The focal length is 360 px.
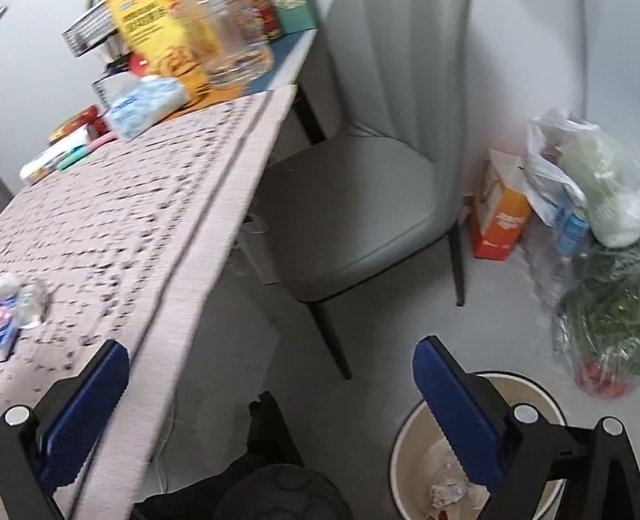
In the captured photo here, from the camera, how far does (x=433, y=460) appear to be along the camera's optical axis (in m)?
0.525

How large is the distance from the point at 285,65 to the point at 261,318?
0.823m

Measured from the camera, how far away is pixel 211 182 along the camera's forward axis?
1.098ft

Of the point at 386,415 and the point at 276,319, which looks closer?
the point at 386,415

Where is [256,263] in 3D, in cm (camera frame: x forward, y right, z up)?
(120.8, -21.4, -1.3)

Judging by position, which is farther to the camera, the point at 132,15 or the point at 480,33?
the point at 480,33

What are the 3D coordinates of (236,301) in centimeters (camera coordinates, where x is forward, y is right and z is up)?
(124.8, -29.3, -14.9)

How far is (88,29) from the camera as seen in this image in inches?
26.92

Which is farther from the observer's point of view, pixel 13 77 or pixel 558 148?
pixel 13 77

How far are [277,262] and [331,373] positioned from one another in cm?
44.4

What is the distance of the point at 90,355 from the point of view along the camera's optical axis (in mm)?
219

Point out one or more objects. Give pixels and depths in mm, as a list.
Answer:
- round bin (409, 451): 446 mm
- grey chair (374, 164): 794 mm
- orange box (500, 211): 906 mm

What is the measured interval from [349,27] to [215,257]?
28.85 inches

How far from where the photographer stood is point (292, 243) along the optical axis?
2.300 feet

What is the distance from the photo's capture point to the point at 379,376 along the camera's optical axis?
0.929m

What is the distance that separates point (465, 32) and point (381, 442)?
869 millimetres

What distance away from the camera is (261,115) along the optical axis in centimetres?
41.8

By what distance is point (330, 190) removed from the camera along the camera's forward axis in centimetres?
77.7
